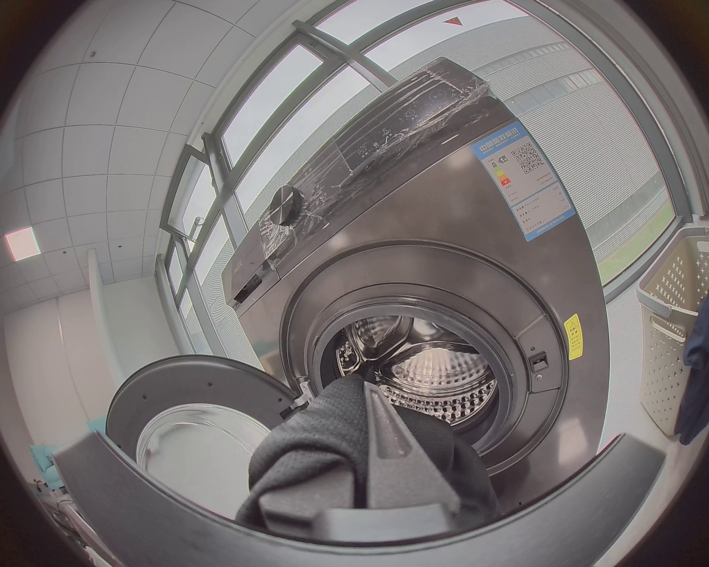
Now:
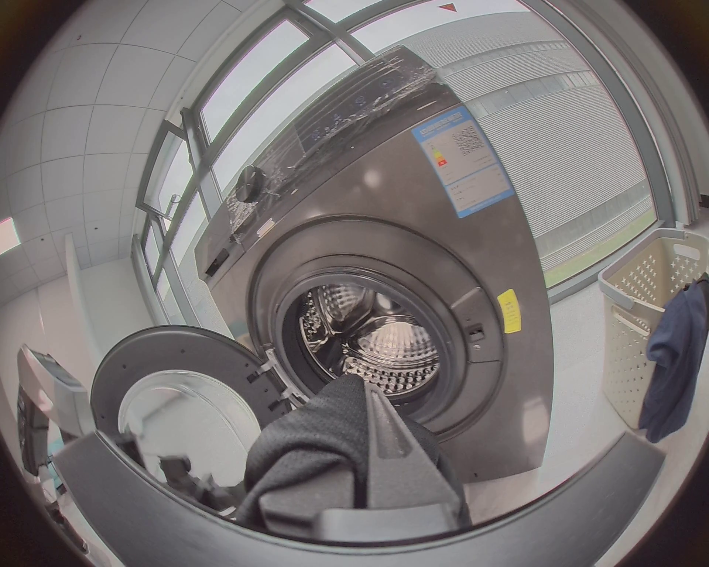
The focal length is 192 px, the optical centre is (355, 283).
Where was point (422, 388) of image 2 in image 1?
[473, 419]
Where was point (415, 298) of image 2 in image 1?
[478, 329]
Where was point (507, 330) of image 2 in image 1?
[571, 357]
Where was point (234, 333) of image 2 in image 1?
[265, 364]
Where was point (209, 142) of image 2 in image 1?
[232, 166]
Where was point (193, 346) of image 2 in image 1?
[221, 378]
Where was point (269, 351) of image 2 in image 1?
[304, 384]
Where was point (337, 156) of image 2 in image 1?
[389, 174]
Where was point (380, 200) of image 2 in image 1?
[441, 223]
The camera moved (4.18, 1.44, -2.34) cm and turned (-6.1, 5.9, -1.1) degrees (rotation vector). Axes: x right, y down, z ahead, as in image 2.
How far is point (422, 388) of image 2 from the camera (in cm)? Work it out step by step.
Match in image 1: (473, 419)
Lens distortion: too large to triangulate
Depth ≈ 33.0 cm
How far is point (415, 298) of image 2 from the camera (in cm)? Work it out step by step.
Match in image 1: (478, 329)
Lens distortion: too large to triangulate
Depth ≈ 22.9 cm
